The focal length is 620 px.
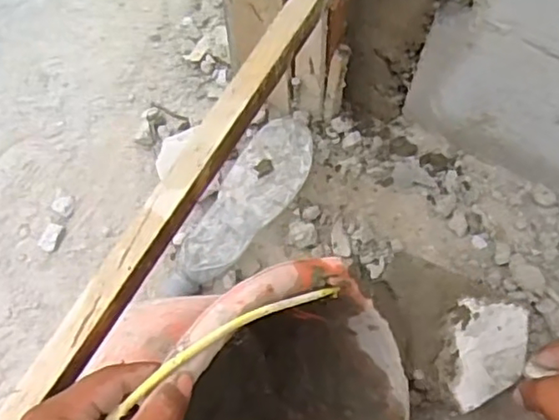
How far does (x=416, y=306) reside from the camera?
1.883ft

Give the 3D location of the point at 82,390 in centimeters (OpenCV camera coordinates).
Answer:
(-10.3, 9.4, 32.1)

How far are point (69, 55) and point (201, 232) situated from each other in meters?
0.317

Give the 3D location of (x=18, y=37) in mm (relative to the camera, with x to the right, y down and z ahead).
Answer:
(-348, -229, 824)

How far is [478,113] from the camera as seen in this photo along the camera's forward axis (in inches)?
26.31

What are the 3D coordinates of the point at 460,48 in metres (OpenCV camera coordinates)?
(0.176, -0.156, 0.602)

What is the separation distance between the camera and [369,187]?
2.435ft

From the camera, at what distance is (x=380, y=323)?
509 mm

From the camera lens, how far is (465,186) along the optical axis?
0.734m

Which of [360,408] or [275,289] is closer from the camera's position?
[275,289]

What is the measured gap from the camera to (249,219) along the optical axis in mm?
692

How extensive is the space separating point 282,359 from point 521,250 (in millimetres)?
316

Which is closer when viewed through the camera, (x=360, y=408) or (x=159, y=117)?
(x=360, y=408)

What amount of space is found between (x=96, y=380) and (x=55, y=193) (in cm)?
45.9

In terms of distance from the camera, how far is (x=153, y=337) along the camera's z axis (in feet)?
1.468

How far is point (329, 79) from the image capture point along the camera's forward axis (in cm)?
68.6

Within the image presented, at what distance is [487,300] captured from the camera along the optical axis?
1.807ft

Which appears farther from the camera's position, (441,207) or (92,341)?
(441,207)

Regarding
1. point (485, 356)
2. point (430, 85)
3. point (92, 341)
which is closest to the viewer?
point (92, 341)

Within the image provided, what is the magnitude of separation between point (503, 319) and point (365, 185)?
0.843 feet

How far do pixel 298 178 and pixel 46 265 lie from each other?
12.11 inches

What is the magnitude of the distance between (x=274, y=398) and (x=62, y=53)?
52.7cm

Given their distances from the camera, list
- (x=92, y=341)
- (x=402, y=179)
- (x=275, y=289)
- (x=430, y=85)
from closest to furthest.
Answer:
(x=92, y=341) < (x=275, y=289) < (x=430, y=85) < (x=402, y=179)
